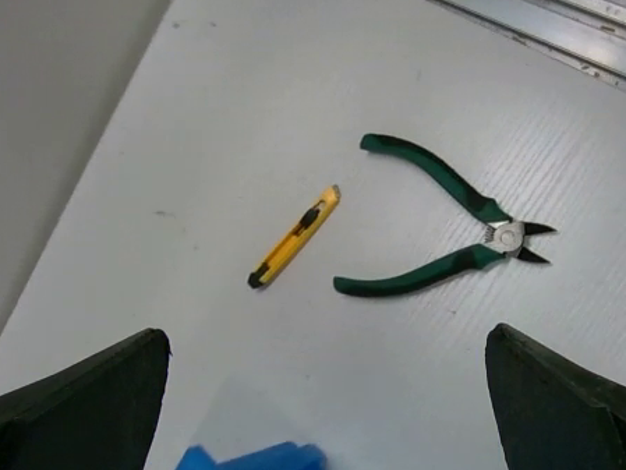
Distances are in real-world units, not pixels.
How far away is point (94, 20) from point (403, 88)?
29.1 cm

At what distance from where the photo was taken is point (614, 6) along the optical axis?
0.358 m

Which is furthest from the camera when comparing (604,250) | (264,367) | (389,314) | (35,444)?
(264,367)

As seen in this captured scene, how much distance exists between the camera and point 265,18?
48.5cm

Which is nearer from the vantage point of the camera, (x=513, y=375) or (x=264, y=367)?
(x=513, y=375)

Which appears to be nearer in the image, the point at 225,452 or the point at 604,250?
the point at 604,250

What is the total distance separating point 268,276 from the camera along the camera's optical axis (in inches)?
17.20

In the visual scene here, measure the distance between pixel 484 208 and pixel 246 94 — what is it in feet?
0.769

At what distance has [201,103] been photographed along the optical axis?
507 millimetres

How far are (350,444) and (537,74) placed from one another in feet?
0.948

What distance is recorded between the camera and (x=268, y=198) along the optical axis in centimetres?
45.7

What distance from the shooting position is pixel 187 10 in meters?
0.531

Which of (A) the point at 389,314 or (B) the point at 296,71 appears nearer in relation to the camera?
(A) the point at 389,314

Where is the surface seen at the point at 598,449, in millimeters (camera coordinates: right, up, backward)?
(43, -32, -79)

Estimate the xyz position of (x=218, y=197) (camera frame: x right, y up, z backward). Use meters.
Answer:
(-0.081, 0.032, -0.483)

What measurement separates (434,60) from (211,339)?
28.3cm

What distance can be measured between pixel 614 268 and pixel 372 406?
186 millimetres

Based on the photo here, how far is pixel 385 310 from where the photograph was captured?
39.4cm

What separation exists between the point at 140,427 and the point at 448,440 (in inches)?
11.07

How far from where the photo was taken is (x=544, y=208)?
35.2 centimetres

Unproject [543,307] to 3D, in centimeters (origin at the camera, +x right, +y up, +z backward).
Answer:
(14.8, -4.6, -34.3)

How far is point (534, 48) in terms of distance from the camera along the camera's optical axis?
375mm

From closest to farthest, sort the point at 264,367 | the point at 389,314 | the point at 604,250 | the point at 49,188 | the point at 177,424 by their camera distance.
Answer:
the point at 604,250
the point at 389,314
the point at 264,367
the point at 177,424
the point at 49,188
